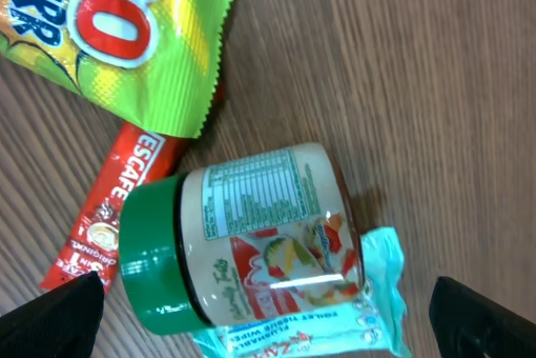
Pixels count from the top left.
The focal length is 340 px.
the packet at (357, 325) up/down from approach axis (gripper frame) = 8.0 cm down
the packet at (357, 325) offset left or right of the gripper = 4.8 cm to the right
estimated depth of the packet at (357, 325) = 18.0 cm
